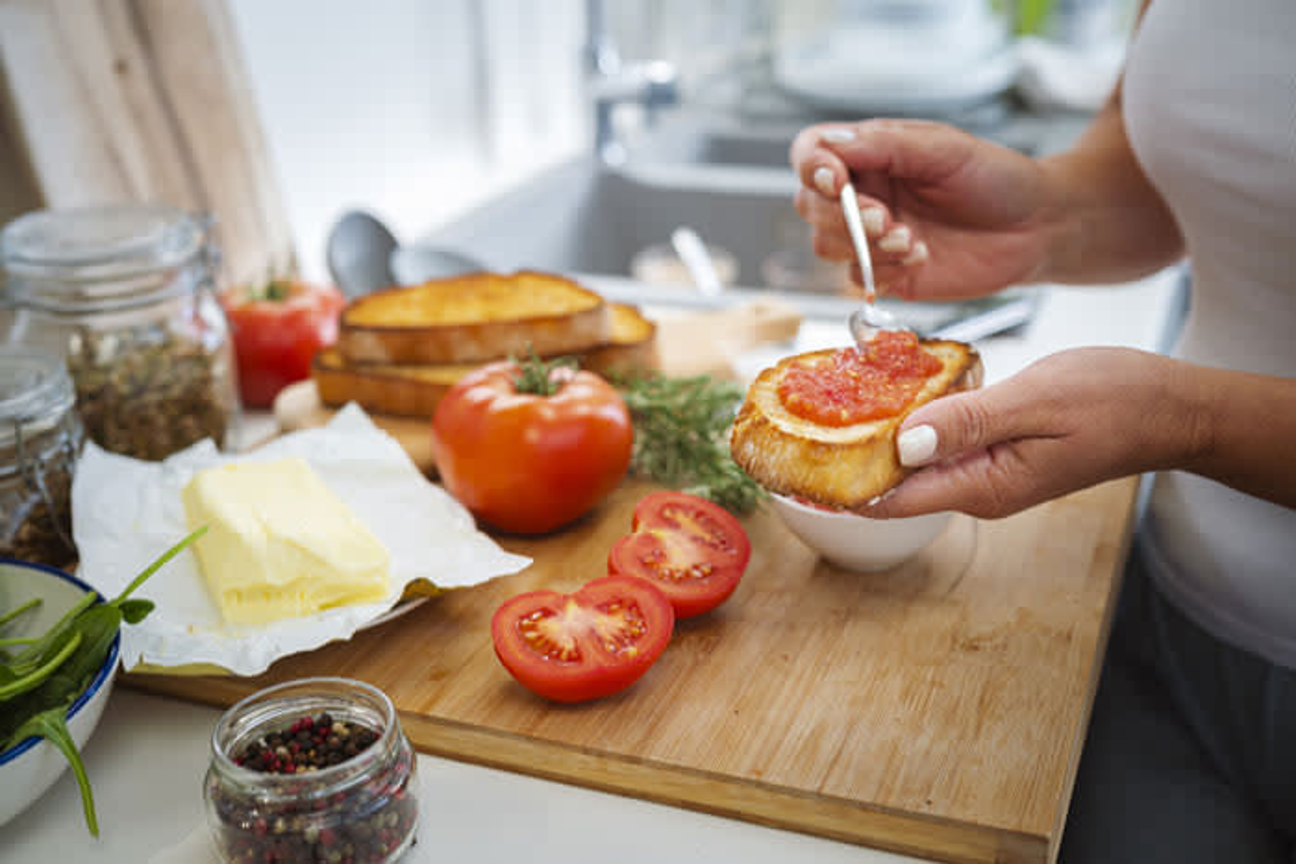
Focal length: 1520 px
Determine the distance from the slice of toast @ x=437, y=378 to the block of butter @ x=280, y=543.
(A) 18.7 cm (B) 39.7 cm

A

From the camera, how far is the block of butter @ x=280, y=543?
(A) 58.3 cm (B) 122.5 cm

A

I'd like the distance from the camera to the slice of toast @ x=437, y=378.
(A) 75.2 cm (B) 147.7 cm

A

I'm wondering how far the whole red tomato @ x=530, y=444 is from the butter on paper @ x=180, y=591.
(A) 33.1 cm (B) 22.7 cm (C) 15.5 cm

C

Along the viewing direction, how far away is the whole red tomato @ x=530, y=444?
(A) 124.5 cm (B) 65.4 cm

B

